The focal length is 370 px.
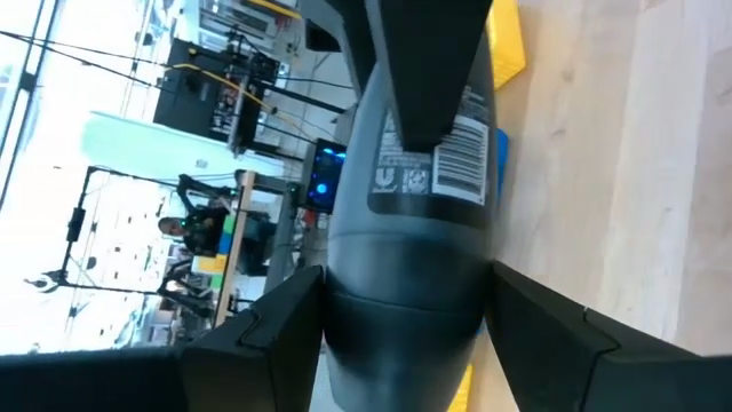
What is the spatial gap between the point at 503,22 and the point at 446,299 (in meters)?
0.344

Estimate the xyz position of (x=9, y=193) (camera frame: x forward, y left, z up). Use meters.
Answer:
(3.278, 3.211, 0.140)

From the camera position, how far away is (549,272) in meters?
0.291

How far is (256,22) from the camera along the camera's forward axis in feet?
16.568

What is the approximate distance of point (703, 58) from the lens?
0.741ft

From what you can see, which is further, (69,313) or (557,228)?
(69,313)

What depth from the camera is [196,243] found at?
8.735ft

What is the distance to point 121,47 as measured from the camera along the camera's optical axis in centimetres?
394.2

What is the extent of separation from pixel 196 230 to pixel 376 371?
2.876 metres

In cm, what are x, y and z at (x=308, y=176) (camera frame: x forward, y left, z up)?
(252.3, 41.3, 22.3)

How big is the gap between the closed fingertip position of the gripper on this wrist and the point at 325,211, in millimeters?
2467

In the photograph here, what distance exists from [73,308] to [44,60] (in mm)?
2343

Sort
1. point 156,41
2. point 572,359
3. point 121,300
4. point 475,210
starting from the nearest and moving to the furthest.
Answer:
1. point 572,359
2. point 475,210
3. point 121,300
4. point 156,41

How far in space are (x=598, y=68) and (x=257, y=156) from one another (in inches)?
137.23

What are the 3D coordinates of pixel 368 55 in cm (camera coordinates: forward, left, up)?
(11.8, 0.0, 4.9)

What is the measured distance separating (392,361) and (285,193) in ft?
8.870

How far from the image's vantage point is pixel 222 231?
2765 mm

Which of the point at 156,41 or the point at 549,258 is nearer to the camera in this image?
the point at 549,258

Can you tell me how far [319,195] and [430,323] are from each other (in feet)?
8.104

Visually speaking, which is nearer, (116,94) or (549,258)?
(549,258)

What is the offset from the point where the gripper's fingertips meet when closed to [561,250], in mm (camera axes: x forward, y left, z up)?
(176, -139, -12)

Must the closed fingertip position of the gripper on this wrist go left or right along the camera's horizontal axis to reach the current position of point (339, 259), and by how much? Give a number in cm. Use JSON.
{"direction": "left", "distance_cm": 1.8}

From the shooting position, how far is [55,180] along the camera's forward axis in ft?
11.178

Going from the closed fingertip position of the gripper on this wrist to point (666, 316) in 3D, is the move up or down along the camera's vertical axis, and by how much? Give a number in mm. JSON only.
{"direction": "down", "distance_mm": 43}

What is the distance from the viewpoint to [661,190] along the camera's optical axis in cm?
23.1

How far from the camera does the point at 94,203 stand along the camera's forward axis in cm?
313.8

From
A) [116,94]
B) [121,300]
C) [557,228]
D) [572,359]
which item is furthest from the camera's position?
[116,94]
